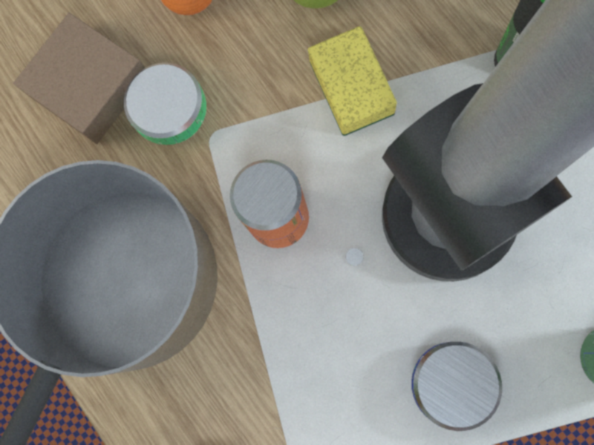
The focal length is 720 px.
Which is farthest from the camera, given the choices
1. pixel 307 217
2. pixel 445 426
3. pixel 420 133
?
pixel 307 217

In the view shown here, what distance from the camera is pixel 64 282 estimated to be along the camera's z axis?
2.550ft

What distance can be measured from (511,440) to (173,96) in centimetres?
114.4

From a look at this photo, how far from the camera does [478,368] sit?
698mm

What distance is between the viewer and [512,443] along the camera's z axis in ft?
5.071

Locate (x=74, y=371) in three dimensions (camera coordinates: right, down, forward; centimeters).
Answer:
(-20.1, 13.5, 65.6)

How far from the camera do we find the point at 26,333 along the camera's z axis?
69.9 cm

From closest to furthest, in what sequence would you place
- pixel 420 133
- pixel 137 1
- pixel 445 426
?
pixel 420 133
pixel 445 426
pixel 137 1

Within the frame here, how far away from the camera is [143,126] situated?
30.28 inches

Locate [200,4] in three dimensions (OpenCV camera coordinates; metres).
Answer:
(-0.105, -0.238, 0.788)

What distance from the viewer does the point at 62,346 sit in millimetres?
750

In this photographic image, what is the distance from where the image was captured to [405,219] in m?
0.730

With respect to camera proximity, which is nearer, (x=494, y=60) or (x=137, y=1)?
(x=494, y=60)

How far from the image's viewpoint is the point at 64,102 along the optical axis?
0.771m

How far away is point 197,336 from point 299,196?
20.7cm

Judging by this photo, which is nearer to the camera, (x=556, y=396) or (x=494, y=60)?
(x=556, y=396)

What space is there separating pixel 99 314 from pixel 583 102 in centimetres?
55.1

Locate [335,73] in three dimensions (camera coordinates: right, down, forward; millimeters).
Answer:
(41, -156, 760)

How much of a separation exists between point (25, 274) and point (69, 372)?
0.147 meters

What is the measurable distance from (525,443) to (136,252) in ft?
3.616

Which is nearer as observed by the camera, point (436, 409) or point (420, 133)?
point (420, 133)

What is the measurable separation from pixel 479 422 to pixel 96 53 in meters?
0.547

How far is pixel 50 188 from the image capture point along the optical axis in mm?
708
